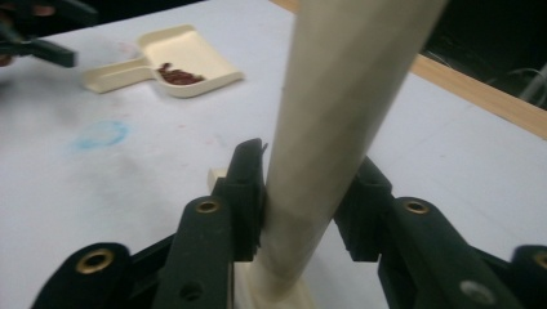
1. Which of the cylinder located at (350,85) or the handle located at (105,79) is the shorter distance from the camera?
The cylinder.
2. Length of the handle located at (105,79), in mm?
Roughly 88 mm.
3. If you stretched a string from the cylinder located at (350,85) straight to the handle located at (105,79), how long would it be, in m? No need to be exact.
Roughly 0.39 m.
